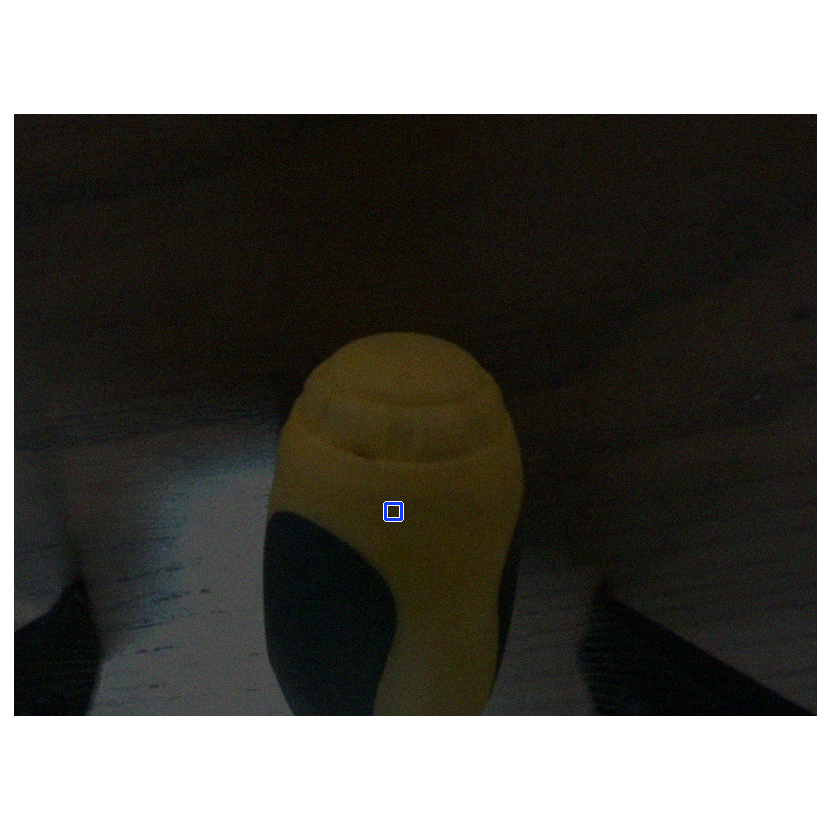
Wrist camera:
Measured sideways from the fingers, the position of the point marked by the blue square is 0.6 cm right.
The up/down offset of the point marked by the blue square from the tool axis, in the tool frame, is 4.2 cm up.
